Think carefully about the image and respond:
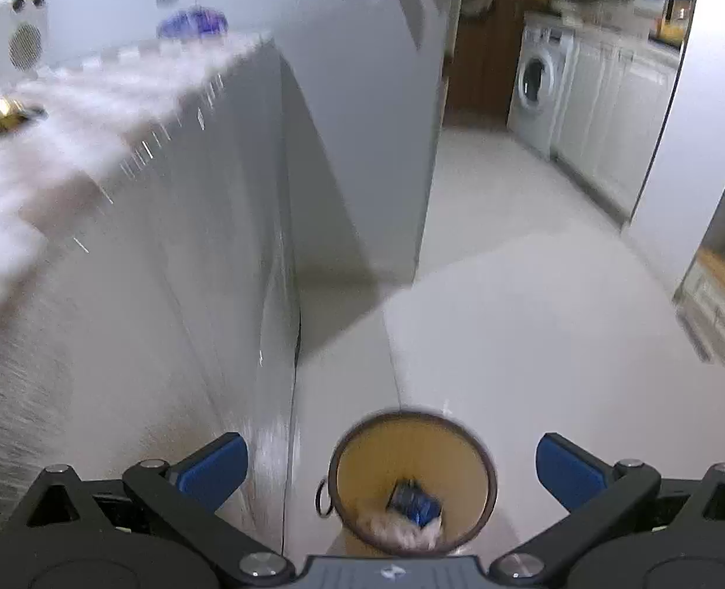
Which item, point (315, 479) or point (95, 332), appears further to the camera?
point (315, 479)

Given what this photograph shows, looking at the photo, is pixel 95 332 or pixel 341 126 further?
pixel 341 126

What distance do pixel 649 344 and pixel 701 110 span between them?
93.8cm

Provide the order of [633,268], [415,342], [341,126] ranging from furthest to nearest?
[633,268], [415,342], [341,126]

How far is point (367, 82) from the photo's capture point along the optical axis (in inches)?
38.88

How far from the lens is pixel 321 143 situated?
1.081 metres

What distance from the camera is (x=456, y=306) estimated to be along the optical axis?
4.316 ft

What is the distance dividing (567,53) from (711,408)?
2031 mm

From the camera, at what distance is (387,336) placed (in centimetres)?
119.4

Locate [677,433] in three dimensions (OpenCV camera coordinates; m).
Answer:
(0.867, 0.367, 0.934)

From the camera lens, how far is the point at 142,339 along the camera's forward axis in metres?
0.191

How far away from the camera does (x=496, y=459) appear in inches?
35.62

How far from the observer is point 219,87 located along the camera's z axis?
33.2cm

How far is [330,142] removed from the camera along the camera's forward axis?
108.0 cm

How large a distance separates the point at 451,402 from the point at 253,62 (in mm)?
853

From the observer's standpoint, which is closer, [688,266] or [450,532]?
[450,532]

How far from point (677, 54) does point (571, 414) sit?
4.978 feet

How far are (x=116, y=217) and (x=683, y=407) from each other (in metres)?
1.393

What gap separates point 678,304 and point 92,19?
2132 mm

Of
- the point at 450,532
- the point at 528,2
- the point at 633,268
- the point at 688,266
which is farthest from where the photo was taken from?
the point at 528,2

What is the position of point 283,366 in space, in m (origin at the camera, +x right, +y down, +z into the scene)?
(-0.156, 0.139, 0.849)

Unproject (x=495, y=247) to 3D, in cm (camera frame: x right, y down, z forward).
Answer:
(50.0, -18.5, 160.3)

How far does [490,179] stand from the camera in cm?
214.5
